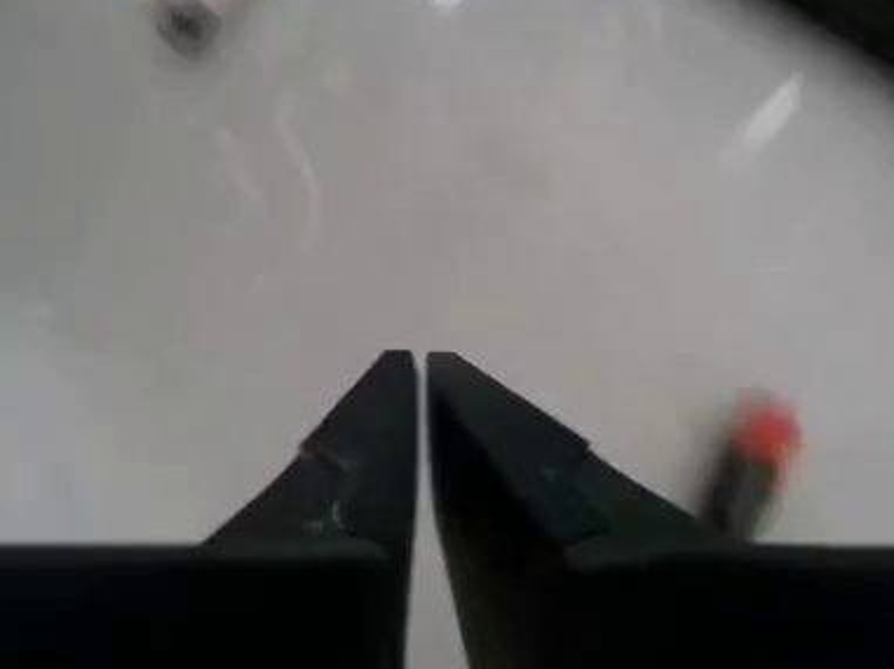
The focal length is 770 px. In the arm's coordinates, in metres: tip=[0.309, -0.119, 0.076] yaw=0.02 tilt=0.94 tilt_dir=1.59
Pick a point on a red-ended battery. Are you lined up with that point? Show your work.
Red-ended battery: at (752, 447)
Where the gripper would land, going straight down: (385, 528)
Gap right in the image: about 0.091 m
Gap up in the image: about 0.018 m
Image right, in the arm's axes = (cos(yaw), sin(yaw)) = (cos(0.02), sin(0.02)) = (1.000, 0.020)
Image up, in the arm's axes = (-sin(yaw), cos(yaw)) = (-0.020, 1.000)
Move = gap right * image right + gap up * image up = 0.091 * (1.000, 0.020) + 0.018 * (-0.020, 1.000) = (0.091, 0.020) m
New position = tip + move = (0.309, -0.119) + (0.091, 0.020) = (0.400, -0.099) m
Distance to move = sqrt(0.091^2 + 0.020^2) = 0.093 m
Lined up (within 0.02 m)? 0.093 >= 0.02, so no
